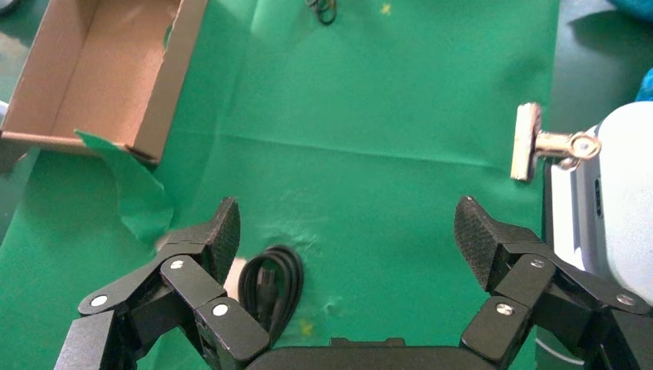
**Point to a coil, then give the depth in inches.**
(271,284), 13 in

**The spot at (192,200) and the spot at (470,335): which one is nearer to the camera?**
spot at (470,335)

